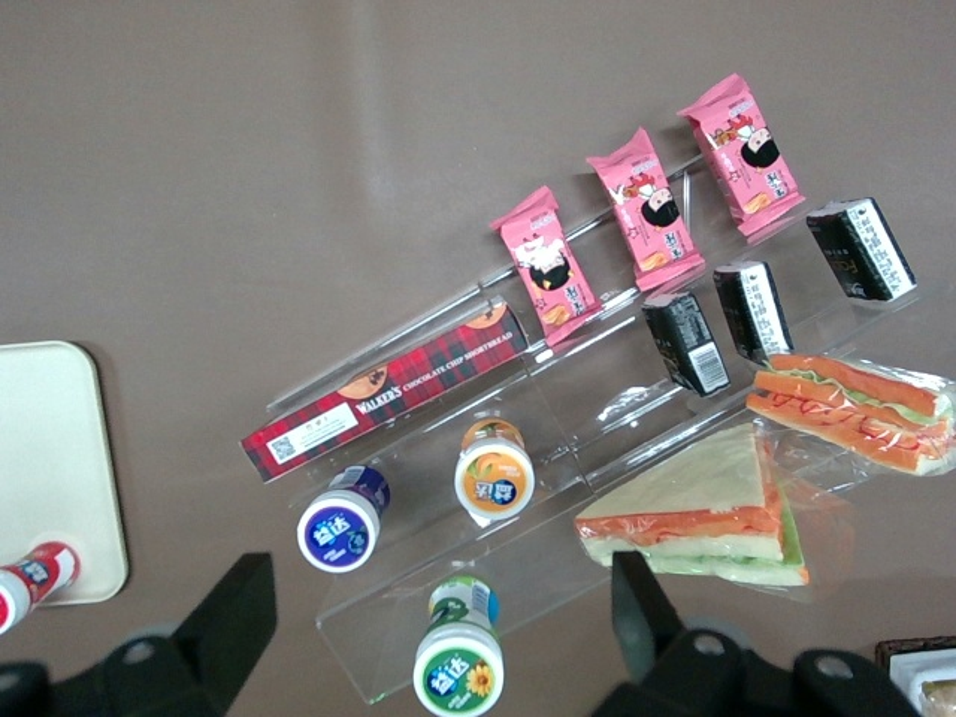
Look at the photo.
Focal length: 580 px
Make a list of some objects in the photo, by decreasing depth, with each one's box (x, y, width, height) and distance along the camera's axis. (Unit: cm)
white tray: [0, 341, 128, 264], 57.2 cm
clear plastic tray: [269, 160, 672, 544], 55.7 cm
white tray: [889, 648, 67, 65], 54.7 cm
pink snack packet: [491, 187, 109, 160], 48.5 cm
pink snack packet: [587, 128, 117, 163], 47.6 cm
pink snack packet: [678, 73, 127, 169], 46.7 cm
white bottle blue label: [329, 466, 61, 52], 45.3 cm
red plaid cookie box: [242, 303, 285, 178], 44.5 cm
small black box: [642, 293, 87, 103], 40.8 cm
small black box: [714, 261, 79, 102], 40.6 cm
small black box: [807, 197, 109, 105], 40.4 cm
white bottle blue label: [306, 506, 63, 62], 40.0 cm
white bottle green label: [427, 577, 70, 58], 39.5 cm
white bottle green label: [423, 648, 74, 65], 34.4 cm
wrapped triangle sandwich: [575, 424, 235, 162], 33.4 cm
wrapped triangle sandwich: [747, 354, 209, 121], 31.3 cm

